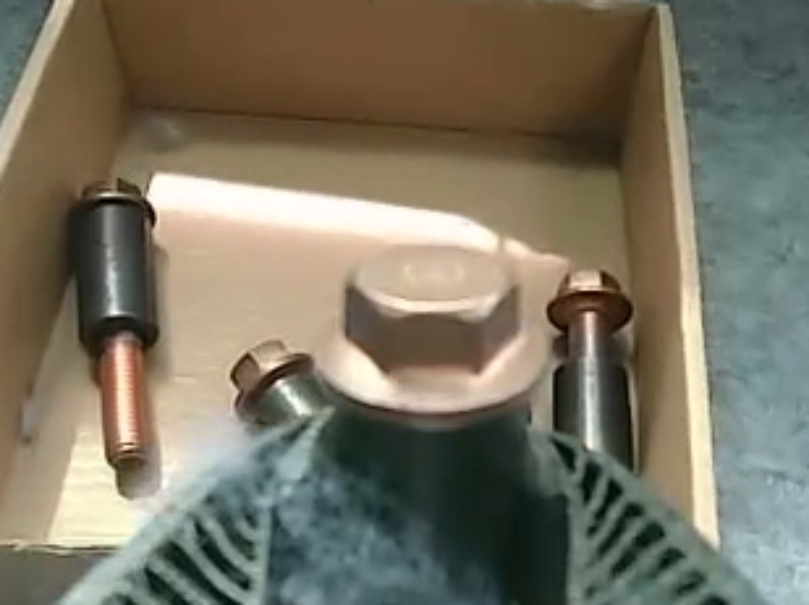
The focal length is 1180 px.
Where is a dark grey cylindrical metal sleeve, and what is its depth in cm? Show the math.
Pixel: (111, 223)
Endpoints: (75, 274), (153, 268)
Size in pixels = √((153 - 75)² + (274 - 268)²) = 78 px
Physical size ≈ 1.8 cm
Distance from the camera = focal length · physical size / size in pixels = 1180 · 1.8 / 78 = 27.2 cm
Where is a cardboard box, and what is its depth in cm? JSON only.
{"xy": [302, 119], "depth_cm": 33.4}
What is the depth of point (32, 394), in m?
0.273
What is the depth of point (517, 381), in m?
0.104
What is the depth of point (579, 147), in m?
0.336
